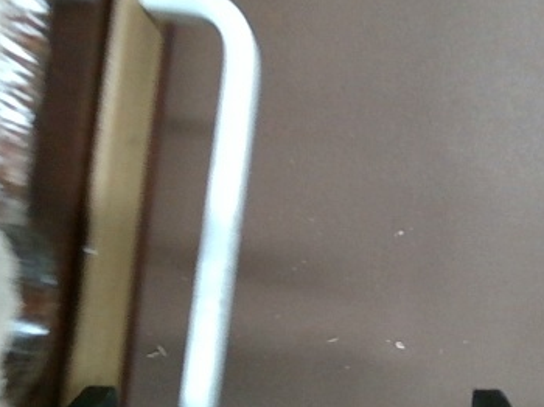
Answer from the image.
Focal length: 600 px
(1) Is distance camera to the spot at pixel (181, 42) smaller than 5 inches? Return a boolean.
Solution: false
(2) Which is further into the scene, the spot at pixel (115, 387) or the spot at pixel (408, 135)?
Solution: the spot at pixel (408, 135)
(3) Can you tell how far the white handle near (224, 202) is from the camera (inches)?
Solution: around 6.1 inches
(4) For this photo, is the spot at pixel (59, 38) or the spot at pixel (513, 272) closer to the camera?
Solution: the spot at pixel (59, 38)
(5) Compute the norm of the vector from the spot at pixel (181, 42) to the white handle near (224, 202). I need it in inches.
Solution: around 6.9 inches
